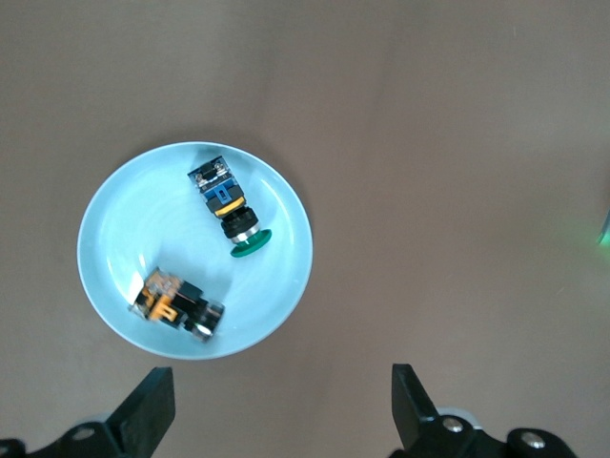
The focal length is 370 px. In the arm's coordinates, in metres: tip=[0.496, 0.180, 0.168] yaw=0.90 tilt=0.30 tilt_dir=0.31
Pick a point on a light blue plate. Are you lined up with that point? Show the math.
Light blue plate: at (147, 219)
Where the gripper would land: (246, 255)
Gap right in the image ≈ -0.078 m
Gap up in the image ≈ 0.039 m
Image right, in the arm's axes = (cos(yaw), sin(yaw)) = (cos(0.90), sin(0.90)) = (0.622, 0.783)
Image up, in the arm's axes = (-sin(yaw), cos(yaw)) = (-0.783, 0.622)
Move = gap right × image right + gap up × image up = -0.078 × (0.622, 0.783) + 0.039 × (-0.783, 0.622) = (-0.079, -0.037) m
Goal = tip + move = (0.496, 0.180) + (-0.079, -0.037) = (0.417, 0.143) m
Distance to move = √((-0.079)² + (-0.037)²) = 0.087 m
Lined up (within 0.02 m)? 0.087 ≥ 0.02, so no
